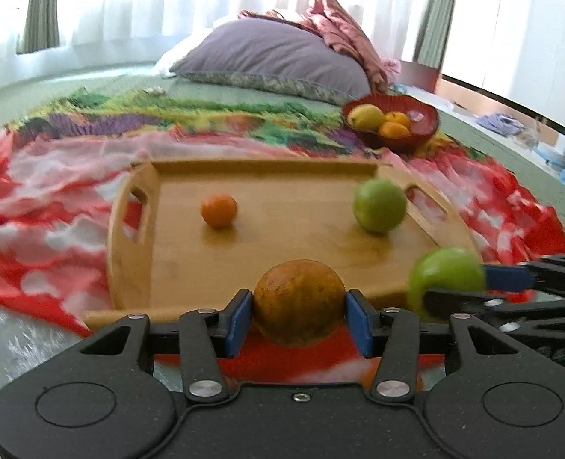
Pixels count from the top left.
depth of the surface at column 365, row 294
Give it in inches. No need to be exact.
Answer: Looks like 9 inches.
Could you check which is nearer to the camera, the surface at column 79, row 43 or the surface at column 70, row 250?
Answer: The surface at column 70, row 250 is closer.
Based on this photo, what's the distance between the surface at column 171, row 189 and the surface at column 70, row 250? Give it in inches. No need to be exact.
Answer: Just about 6 inches.
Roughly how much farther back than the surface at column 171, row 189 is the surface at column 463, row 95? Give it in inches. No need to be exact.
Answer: 41 inches behind.
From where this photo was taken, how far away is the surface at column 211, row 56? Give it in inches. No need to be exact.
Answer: Maybe 36 inches.
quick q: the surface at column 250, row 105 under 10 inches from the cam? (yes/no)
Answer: no
